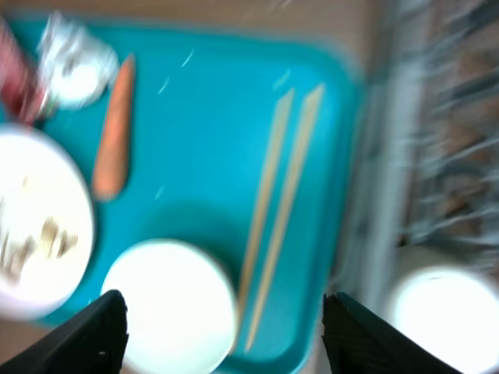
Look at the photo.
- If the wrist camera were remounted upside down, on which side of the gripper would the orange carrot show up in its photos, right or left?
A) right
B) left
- A)
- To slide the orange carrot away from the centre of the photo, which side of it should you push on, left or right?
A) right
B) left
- A)
